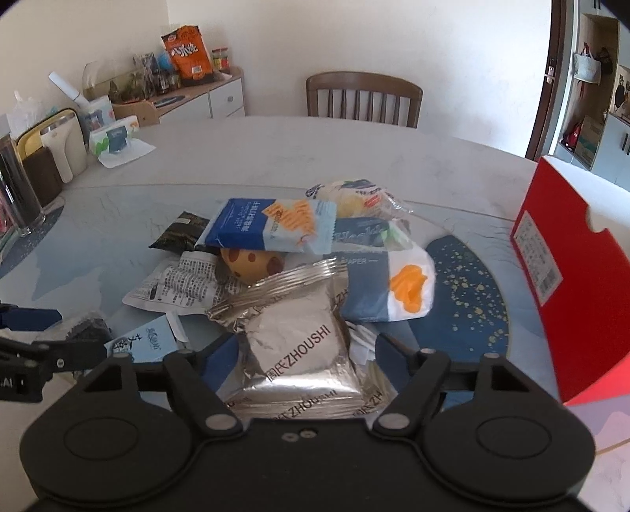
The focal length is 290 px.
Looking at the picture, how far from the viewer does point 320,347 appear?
161mm

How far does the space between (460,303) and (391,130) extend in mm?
410

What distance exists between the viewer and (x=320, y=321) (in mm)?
169

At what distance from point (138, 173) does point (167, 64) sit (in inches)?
33.38

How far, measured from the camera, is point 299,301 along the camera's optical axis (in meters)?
0.174

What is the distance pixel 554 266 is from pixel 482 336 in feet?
0.316

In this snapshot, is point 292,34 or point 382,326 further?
point 292,34

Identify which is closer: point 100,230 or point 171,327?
point 171,327

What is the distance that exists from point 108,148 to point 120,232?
0.312m

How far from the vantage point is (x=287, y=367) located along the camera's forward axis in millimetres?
152

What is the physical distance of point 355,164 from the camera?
39.3cm

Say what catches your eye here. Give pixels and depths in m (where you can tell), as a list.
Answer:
- red box (571, 276)
- yellow spotted toy (252, 263): 0.204 m
- blue placemat (472, 299): 0.223 m
- silver packet (299, 346): 0.159 m

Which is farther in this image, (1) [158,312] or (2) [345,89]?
(2) [345,89]

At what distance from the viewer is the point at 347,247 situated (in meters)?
0.196

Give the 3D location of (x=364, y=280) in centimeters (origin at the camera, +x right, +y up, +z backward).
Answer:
(3.7, -0.8, -19.6)

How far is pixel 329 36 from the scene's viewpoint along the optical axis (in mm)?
859

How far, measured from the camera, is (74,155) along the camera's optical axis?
41.7 centimetres

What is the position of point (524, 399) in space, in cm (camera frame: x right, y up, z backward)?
(5.2, -3.2, -5.2)
